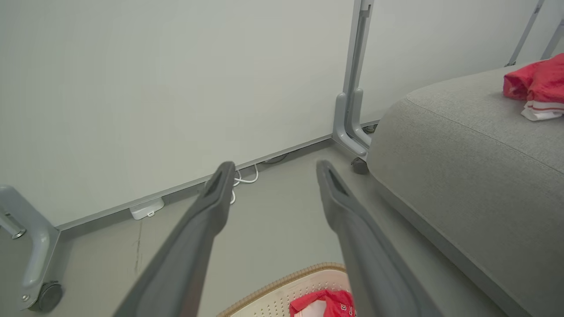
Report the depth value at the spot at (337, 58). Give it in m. 0.675 m.
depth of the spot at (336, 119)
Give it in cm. 81.5 cm.
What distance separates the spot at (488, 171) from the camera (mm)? 339 mm.
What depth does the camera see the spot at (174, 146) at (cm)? 58.8 cm.
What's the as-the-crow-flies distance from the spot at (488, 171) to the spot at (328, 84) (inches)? 19.2 in.
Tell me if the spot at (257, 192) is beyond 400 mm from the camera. Yes.
